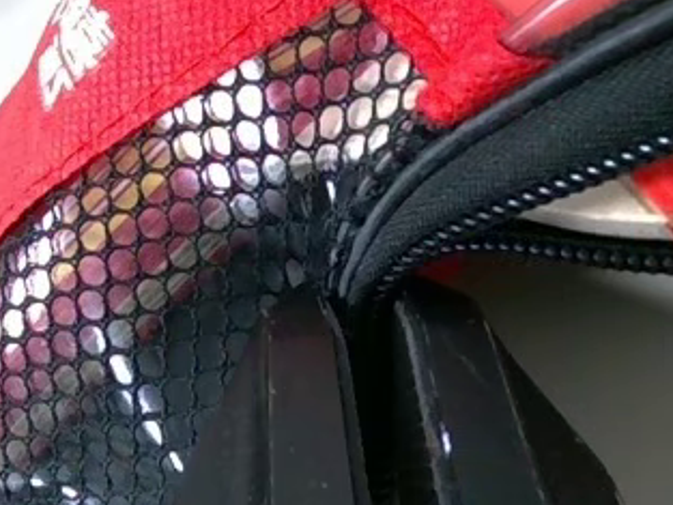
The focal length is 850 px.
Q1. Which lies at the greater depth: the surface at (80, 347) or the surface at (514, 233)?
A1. the surface at (80, 347)

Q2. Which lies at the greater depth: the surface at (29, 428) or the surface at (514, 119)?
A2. the surface at (29, 428)

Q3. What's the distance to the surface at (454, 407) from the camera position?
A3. ~7.0 centimeters

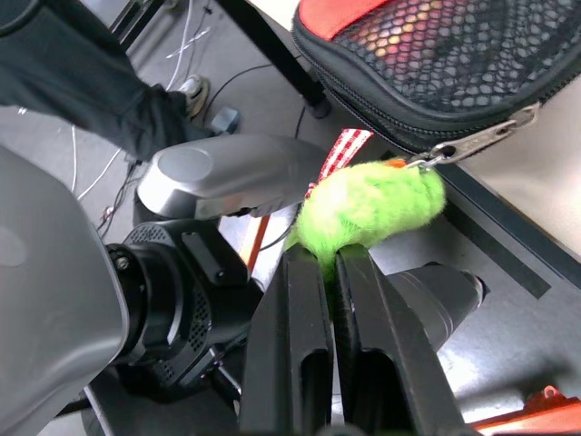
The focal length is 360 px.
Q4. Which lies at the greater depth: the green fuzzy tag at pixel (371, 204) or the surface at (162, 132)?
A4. the surface at (162, 132)

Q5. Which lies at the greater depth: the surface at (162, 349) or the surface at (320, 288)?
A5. the surface at (162, 349)

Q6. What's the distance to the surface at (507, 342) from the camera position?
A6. ~76.3 centimeters

